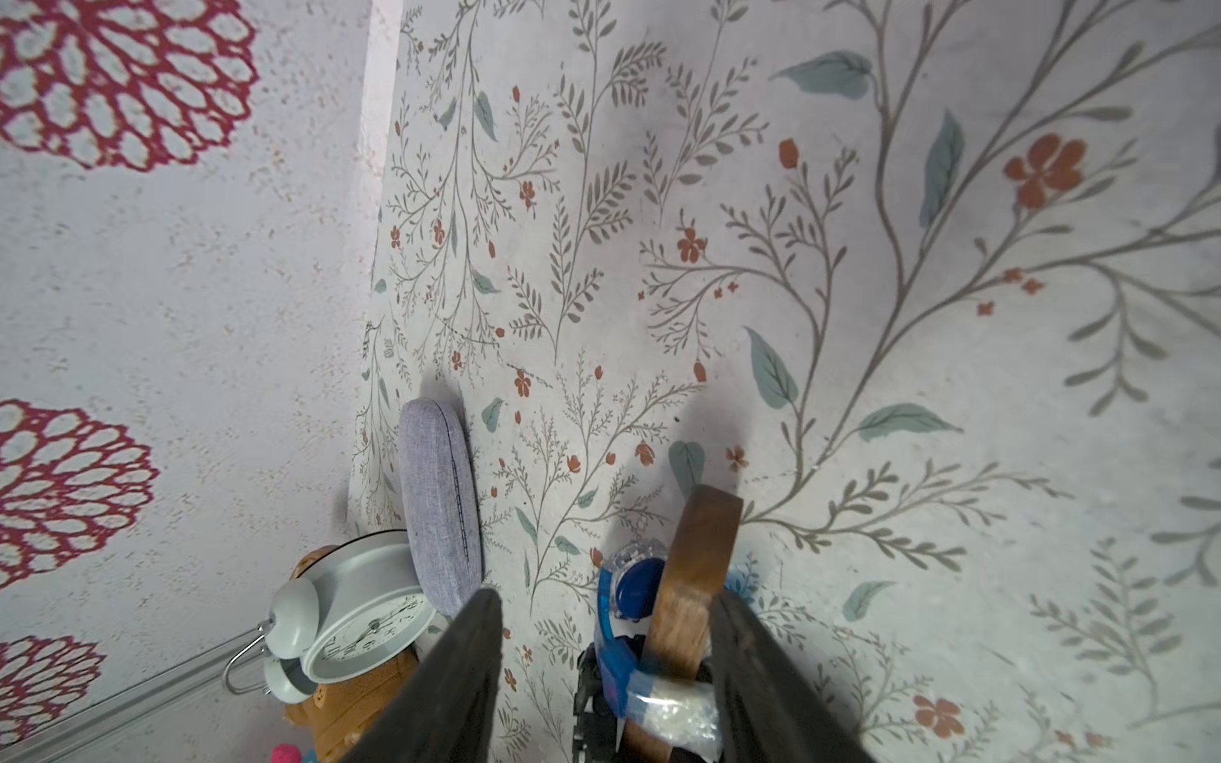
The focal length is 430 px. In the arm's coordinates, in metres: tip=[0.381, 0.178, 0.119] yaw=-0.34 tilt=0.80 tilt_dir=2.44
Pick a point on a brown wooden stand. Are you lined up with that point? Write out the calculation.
Brown wooden stand: pixel (701, 549)
Going straight down, the gripper lands at: (791, 472)
Gap right in the picture ≈ -0.007 m
Gap up in the picture ≈ -0.012 m
Picture right, in the arm's axes = (cos(yaw), sin(yaw)) = (cos(-0.34), sin(-0.34)) = (0.943, -0.333)
Picture up, in the arm's axes = (-sin(yaw), cos(yaw)) = (0.333, 0.943)
Move = gap right × picture right + gap up × picture up = -0.007 × (0.943, -0.333) + (-0.012) × (0.333, 0.943) = (-0.011, -0.009) m
Goal = tip + move = (0.381, 0.178) + (-0.011, -0.009) = (0.370, 0.169) m
Distance to move = √((-0.011)² + (-0.009)²) = 0.014 m
Lined up (within 0.02 m)? 0.014 < 0.02, so yes
